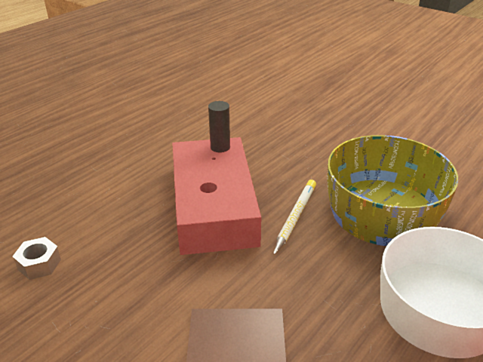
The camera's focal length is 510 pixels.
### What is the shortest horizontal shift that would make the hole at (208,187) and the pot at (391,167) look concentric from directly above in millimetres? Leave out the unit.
174

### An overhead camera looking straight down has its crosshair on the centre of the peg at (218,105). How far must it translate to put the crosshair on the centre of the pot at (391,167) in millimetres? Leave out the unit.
177

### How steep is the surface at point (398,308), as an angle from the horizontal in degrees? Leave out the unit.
85

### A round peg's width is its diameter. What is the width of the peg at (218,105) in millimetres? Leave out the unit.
22

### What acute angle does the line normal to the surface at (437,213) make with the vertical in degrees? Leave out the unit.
84

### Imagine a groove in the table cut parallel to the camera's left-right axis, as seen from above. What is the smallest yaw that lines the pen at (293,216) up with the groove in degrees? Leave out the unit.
67

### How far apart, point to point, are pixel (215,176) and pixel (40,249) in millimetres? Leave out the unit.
174

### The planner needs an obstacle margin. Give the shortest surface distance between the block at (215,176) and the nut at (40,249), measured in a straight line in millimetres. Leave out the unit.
107

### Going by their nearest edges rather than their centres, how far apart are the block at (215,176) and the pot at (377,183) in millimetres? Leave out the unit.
71

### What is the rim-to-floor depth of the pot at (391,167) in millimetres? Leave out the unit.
51

